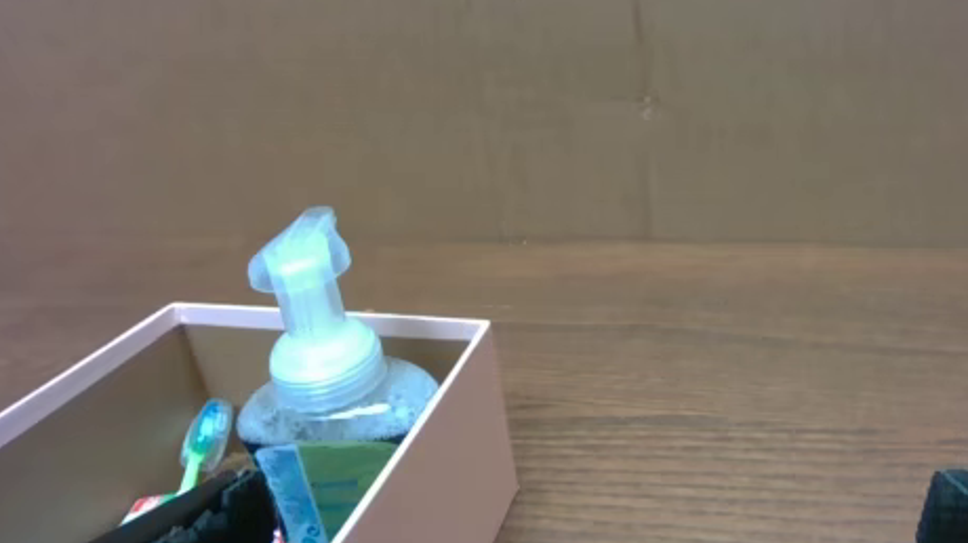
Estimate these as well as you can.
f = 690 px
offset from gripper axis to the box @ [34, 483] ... 0.25 m left, 0.15 m down
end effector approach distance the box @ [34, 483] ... 0.16 m
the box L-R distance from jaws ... 0.25 m left
